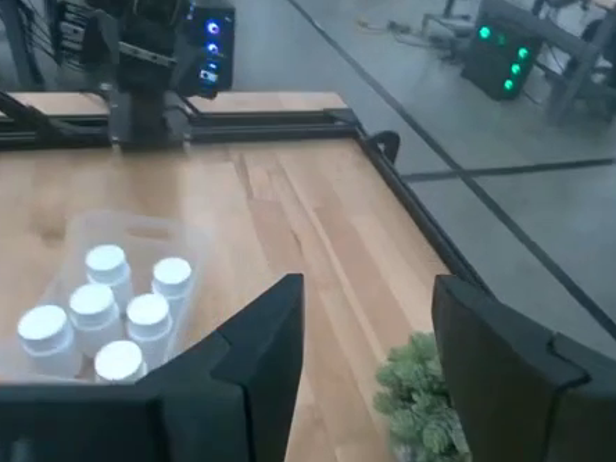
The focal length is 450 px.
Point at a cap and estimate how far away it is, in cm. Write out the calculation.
Location: (121, 368)
Opposite edges: (94, 362), (141, 359)
Span in the image = √((141 - 94)² + (362 - 359)²) = 47 px
Physical span ≈ 3.6 cm
Depth = focal length · physical span / span in the image = 450 · 3.6 / 47 = 34.5 cm
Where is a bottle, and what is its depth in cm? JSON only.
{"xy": [43, 326], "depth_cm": 37.3}
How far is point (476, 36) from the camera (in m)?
3.73
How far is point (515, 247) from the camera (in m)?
2.19
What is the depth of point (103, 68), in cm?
47.2
